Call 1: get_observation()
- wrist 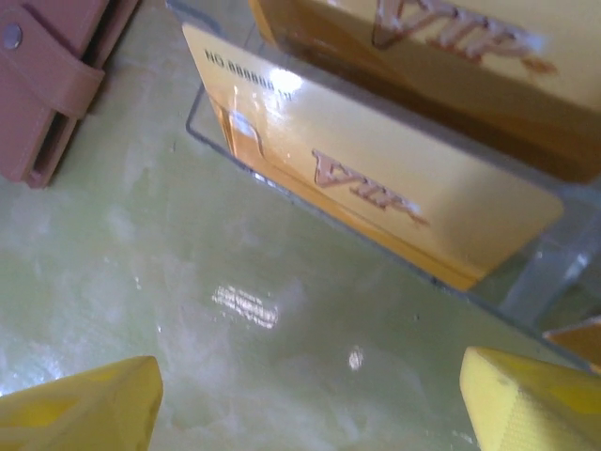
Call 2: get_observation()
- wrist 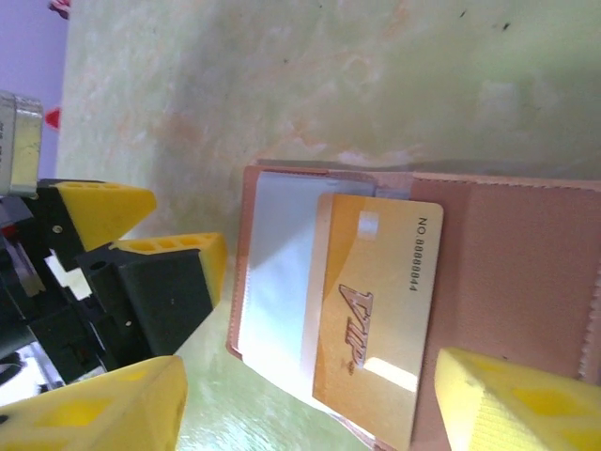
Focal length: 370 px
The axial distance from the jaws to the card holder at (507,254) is 26 mm.
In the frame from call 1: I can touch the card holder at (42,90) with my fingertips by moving 104 mm to the left, 61 mm up and 81 mm forward.
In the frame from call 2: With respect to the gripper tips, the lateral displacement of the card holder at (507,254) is 60 mm to the right.
